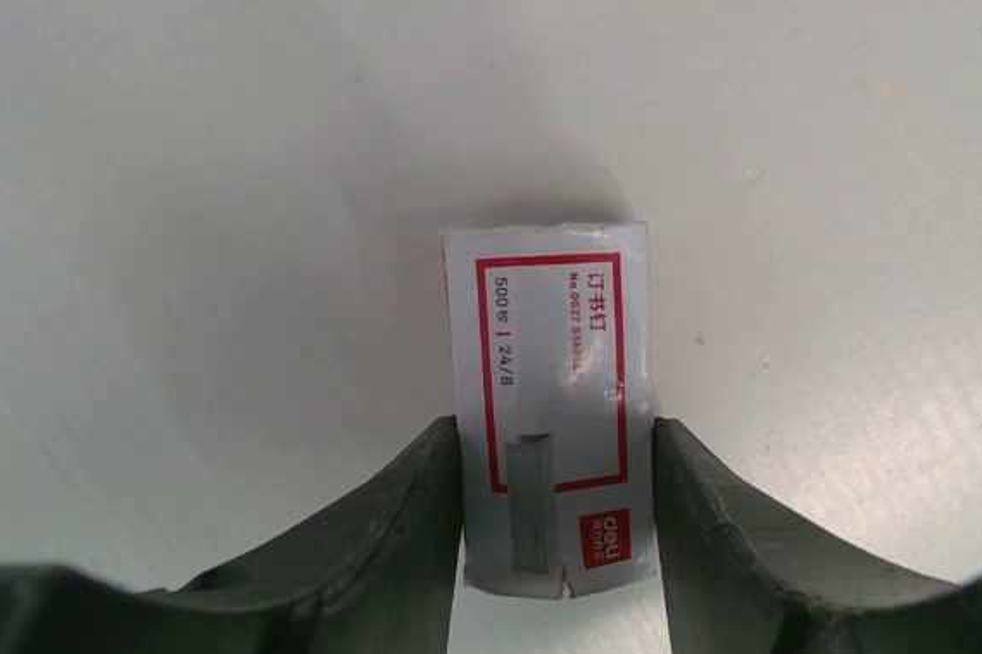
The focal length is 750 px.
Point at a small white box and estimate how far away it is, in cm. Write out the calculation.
Position in the image: (544, 283)
Edge pixels: (545, 229), (558, 596)
Span in pixels = √((558 - 545)² + (596 - 229)²) = 367 px
True span ≈ 6.6 cm
Distance from the camera = focal length · true span / span in pixels = 750 · 6.6 / 367 = 13.5 cm
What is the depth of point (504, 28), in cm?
14.5
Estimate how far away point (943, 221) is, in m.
0.150
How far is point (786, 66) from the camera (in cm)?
14.7
